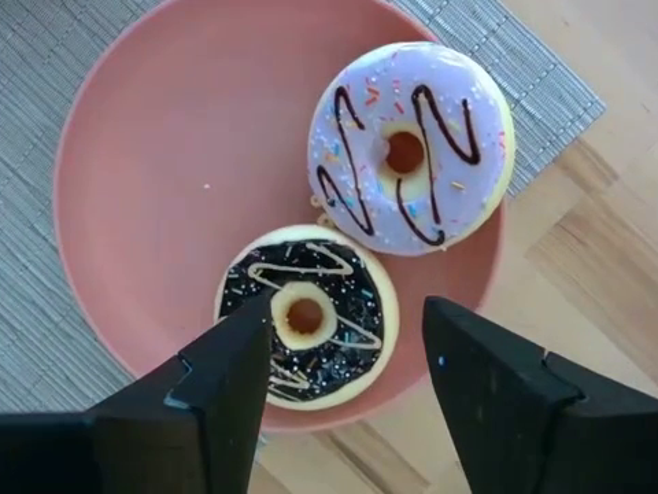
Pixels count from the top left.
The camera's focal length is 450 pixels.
Is the lilac-iced donut at <410, 144> located more distant from the camera compared to pixel <114, 103>?
1) No
2) Yes
1
Depth reading at pixel <413, 421>?
1) 20 inches
2) 9 inches
2
Guess how far the dark-iced donut at <307, 330> is from the lens.
1) 7 inches
2) 15 inches
1
Report the depth value at pixel <501, 62>.
1) 15 inches
2) 8 inches
2
What's the depth of pixel <525, 146> in this frame?
1) 18 inches
2) 87 inches
3) 40 inches
4) 8 inches
4
Is it the case that pixel <21, 281> is closer to the camera than pixel <536, 454>?
1) No
2) Yes
1
